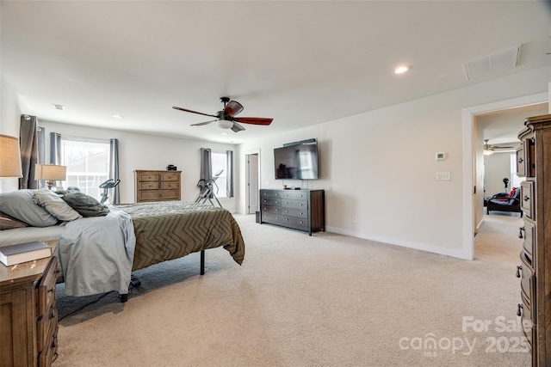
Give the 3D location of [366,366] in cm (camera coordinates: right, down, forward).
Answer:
(55, 110, 138)

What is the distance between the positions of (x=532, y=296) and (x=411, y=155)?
2837 millimetres

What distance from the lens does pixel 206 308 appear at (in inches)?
79.4

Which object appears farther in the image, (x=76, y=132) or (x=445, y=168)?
(x=76, y=132)

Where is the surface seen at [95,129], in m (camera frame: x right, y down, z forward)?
(-4.19, -1.27, 5.36)

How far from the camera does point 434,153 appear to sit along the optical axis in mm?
3482

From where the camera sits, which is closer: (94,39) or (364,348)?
(364,348)

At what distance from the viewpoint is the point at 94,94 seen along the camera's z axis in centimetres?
329

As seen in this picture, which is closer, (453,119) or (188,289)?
(188,289)

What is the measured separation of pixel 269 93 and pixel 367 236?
3107 millimetres

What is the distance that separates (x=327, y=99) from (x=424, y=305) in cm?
290

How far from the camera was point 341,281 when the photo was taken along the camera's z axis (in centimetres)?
253

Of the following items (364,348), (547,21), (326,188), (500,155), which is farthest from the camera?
(500,155)

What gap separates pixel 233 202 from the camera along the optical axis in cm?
784

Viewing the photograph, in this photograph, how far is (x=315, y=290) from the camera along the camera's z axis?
232 centimetres

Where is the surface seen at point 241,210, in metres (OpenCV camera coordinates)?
(-1.16, 0.91, 7.85)

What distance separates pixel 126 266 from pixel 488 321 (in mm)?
3024

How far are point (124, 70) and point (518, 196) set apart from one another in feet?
31.5

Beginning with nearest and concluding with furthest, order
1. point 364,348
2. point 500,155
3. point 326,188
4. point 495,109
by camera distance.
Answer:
1. point 364,348
2. point 495,109
3. point 326,188
4. point 500,155

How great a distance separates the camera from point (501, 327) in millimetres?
1715

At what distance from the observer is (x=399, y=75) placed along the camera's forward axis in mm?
2783

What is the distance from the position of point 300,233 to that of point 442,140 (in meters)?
2.97

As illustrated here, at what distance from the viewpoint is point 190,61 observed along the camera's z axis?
243 centimetres
